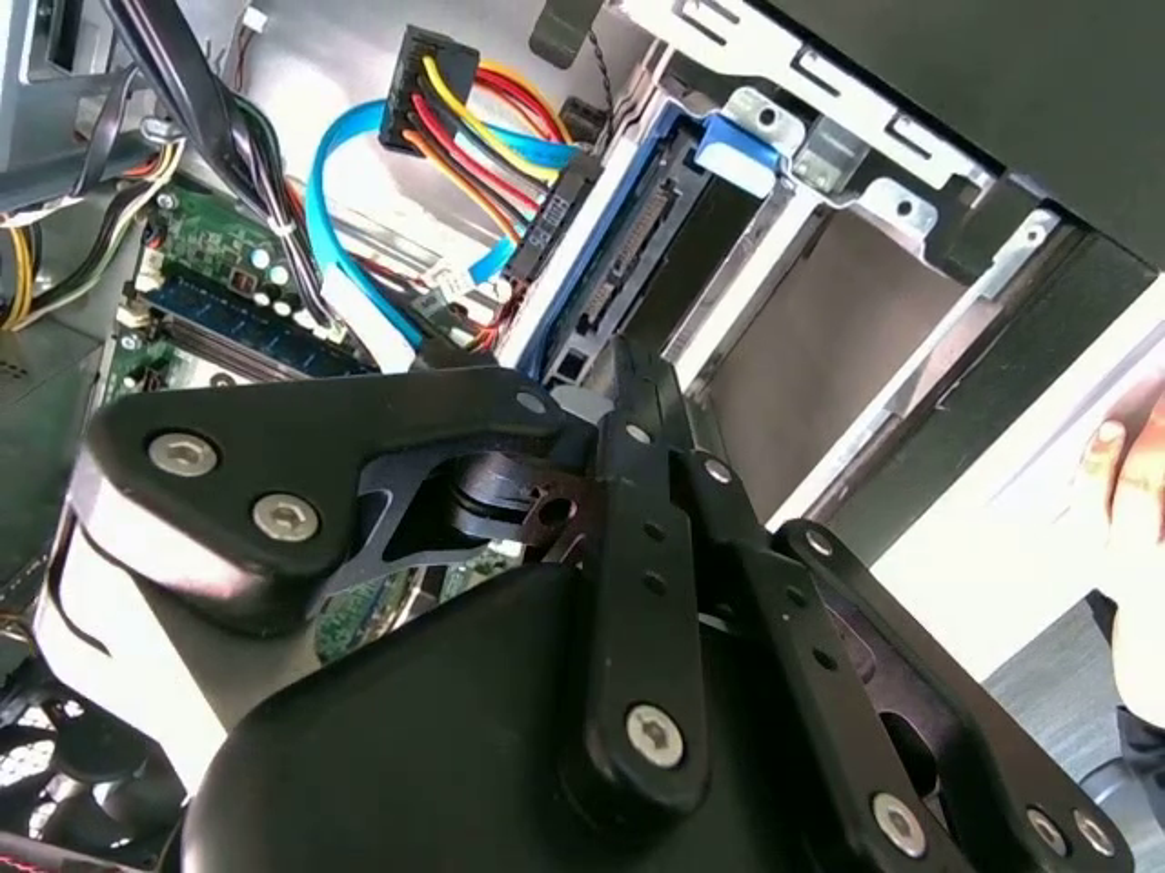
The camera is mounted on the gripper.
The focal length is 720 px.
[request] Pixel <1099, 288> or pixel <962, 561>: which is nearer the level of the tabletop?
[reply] pixel <962, 561>
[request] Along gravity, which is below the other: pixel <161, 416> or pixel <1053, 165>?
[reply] pixel <1053, 165>
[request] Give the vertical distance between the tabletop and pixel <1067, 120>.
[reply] about 6.9 inches
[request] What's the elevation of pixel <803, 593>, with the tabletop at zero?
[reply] about 9.6 inches
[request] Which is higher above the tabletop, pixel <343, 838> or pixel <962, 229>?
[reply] pixel <343, 838>
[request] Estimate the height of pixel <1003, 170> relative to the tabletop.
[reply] about 6.6 inches
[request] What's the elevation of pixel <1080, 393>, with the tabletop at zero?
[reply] about 0.0 inches
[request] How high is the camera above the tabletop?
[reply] about 12.5 inches
